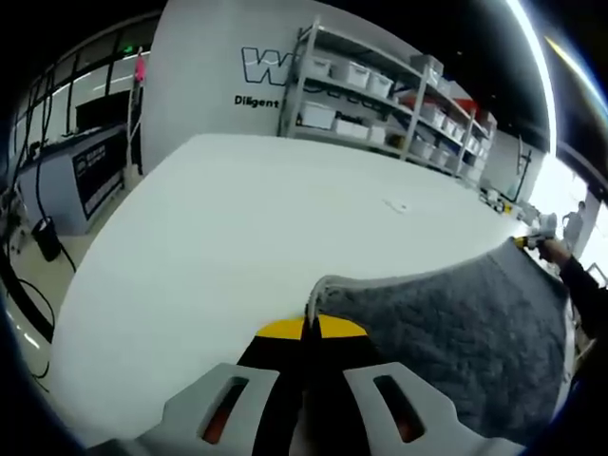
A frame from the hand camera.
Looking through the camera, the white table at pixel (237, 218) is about 21.3cm away.
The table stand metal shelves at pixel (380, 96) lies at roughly 172.4cm from the camera.
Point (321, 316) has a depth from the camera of 10.6cm.
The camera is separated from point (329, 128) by 210.7cm.
